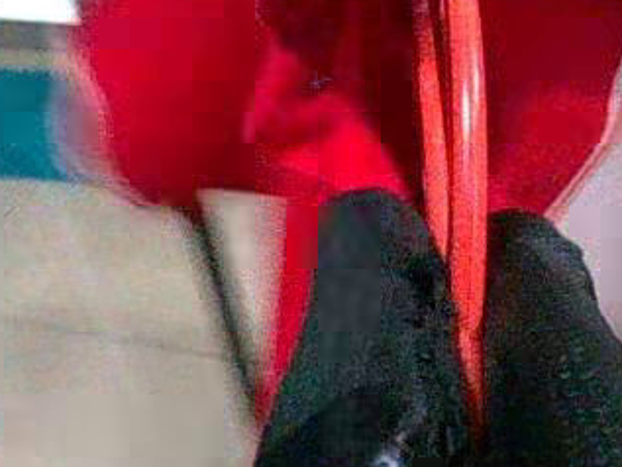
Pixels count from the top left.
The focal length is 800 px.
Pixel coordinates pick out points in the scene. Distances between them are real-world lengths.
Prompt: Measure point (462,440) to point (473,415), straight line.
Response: 3 mm.

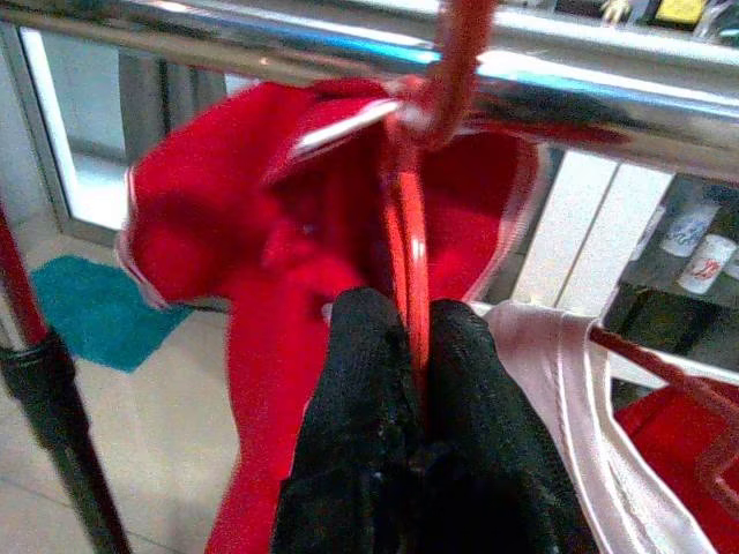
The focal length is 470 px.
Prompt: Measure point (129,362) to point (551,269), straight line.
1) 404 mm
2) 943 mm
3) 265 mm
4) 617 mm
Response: 2)

